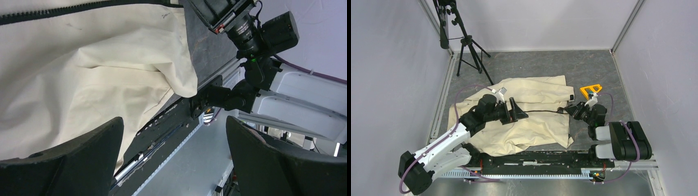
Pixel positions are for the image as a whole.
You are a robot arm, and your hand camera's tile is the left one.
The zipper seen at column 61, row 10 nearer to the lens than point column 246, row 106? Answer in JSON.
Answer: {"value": true}
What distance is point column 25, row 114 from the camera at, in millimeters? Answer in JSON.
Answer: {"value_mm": 158}
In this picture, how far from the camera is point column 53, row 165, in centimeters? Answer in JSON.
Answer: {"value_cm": 6.4}
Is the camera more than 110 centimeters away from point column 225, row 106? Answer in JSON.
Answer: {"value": false}
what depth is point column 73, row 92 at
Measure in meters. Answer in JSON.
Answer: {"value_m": 0.183}
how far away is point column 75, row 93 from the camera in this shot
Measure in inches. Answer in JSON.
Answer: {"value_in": 8.0}
